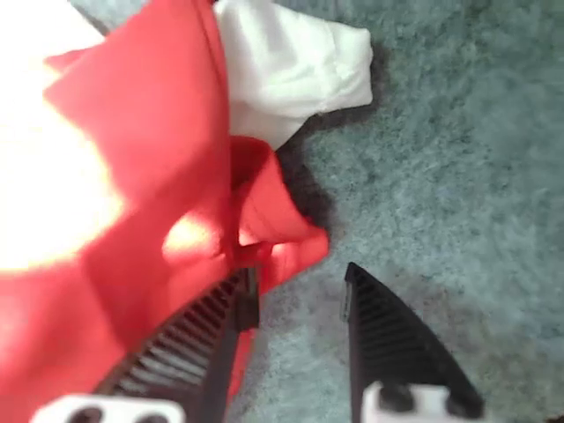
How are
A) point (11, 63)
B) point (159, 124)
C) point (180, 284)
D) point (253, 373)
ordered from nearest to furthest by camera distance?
point (159, 124)
point (180, 284)
point (11, 63)
point (253, 373)

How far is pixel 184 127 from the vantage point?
0.312 ft

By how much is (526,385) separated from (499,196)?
0.08 m

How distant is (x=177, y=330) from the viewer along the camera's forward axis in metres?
0.10

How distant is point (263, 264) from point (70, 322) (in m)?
0.07

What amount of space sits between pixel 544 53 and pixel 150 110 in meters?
0.12

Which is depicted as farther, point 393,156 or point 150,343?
point 393,156

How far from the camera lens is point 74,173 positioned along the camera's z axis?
93 millimetres

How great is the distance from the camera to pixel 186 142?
3.77 inches

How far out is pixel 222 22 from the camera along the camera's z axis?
9.8cm

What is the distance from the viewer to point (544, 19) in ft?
0.38

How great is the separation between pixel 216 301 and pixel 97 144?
0.05 m

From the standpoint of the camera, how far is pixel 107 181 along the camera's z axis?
0.09 meters

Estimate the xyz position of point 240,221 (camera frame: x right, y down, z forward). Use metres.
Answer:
(-0.012, 0.003, 0.121)

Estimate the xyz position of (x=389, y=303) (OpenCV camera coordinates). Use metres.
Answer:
(0.030, 0.025, 0.107)

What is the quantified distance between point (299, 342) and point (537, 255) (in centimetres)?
9.4

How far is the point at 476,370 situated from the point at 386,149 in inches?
3.81

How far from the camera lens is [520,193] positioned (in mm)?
134

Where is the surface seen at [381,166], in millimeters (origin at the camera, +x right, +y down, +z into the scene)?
(35, -15, 137)

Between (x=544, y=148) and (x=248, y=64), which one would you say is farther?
(x=544, y=148)

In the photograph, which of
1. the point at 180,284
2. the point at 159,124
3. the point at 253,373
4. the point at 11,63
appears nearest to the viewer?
the point at 159,124

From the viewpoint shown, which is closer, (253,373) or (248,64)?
(248,64)

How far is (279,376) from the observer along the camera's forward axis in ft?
0.56
